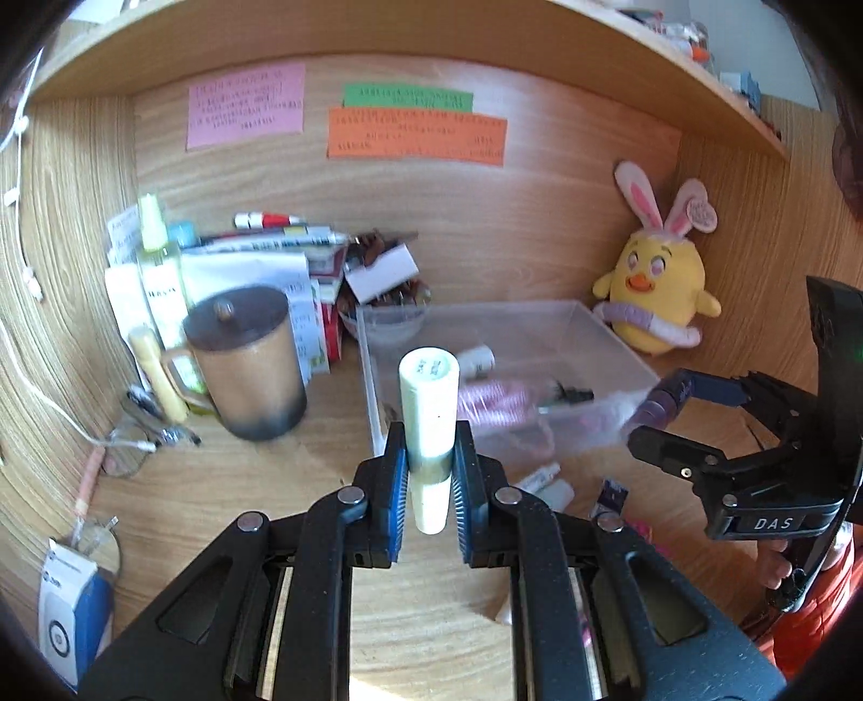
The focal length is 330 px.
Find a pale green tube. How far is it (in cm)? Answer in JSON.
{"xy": [429, 405], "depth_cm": 8.9}
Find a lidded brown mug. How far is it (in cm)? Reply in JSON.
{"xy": [248, 362], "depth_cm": 21.0}
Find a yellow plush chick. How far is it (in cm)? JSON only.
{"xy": [653, 291], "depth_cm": 35.9}
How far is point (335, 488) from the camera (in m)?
0.24
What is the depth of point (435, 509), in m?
0.12
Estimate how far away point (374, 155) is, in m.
0.33
